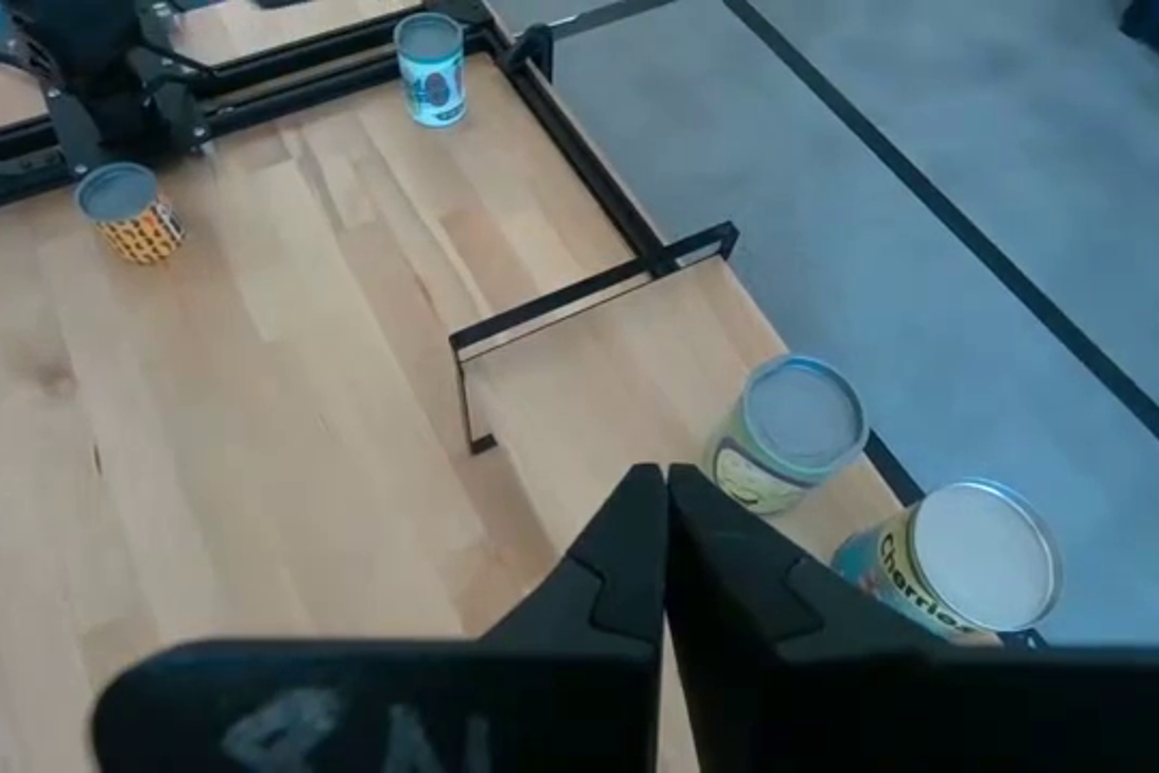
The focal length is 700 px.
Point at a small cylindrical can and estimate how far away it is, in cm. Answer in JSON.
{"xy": [121, 200], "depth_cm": 58.5}
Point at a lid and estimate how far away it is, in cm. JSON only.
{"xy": [979, 537], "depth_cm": 30.8}
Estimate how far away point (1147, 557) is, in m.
1.46
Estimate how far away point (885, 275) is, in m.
1.75
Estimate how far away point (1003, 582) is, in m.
0.30
